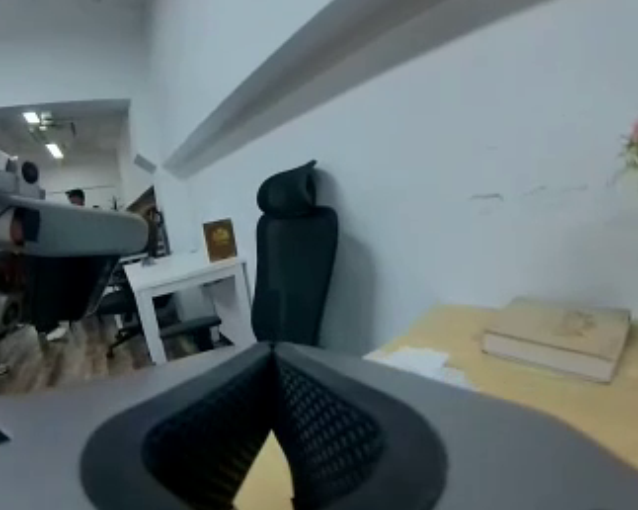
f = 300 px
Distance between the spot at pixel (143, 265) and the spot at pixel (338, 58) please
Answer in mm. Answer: 1735 millimeters
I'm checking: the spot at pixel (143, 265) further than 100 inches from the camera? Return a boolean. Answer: False
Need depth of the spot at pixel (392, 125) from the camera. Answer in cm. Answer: 73.0 centimeters
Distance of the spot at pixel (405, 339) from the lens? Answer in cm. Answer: 63.2 centimeters
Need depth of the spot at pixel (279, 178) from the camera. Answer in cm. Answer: 104.3 centimeters
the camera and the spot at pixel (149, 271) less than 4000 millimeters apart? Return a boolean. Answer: True
